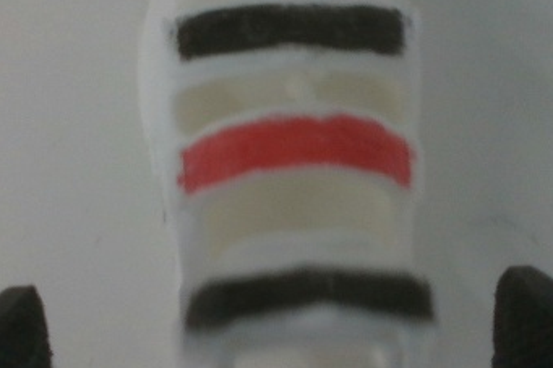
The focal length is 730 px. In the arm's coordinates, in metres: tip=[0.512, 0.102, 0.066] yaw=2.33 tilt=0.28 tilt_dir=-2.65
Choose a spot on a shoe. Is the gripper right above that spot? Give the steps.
Shoe: pixel (292, 161)
Going straight down, the gripper lands at: (282, 313)
Offset right in the picture ≈ 0.004 m
Offset up in the picture ≈ 0.026 m
Picture right, in the arm's axes = (cos(yaw), sin(yaw)) = (cos(2.33), sin(2.33)) = (-0.688, 0.725)
Picture up, in the arm's axes = (-sin(yaw), cos(yaw)) = (-0.725, -0.688)
Move = offset right × picture right + offset up × picture up = 0.004 × (-0.688, 0.725) + 0.026 × (-0.725, -0.688) = (-0.022, -0.015) m
Goal = tip + move = (0.512, 0.102) + (-0.022, -0.015) = (0.490, 0.087) m
Distance to move = √((-0.022)² + (-0.015)²) = 0.027 m
Lined up (within 0.02 m)? 0.027 ≥ 0.02, so no
